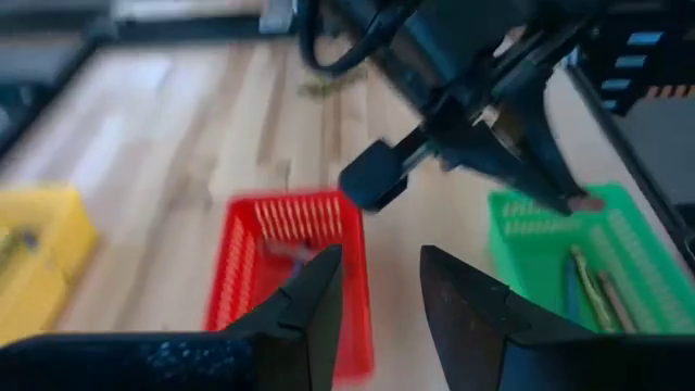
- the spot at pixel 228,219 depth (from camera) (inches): 11.3
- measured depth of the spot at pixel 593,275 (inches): 11.4
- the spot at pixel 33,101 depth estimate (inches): 18.9
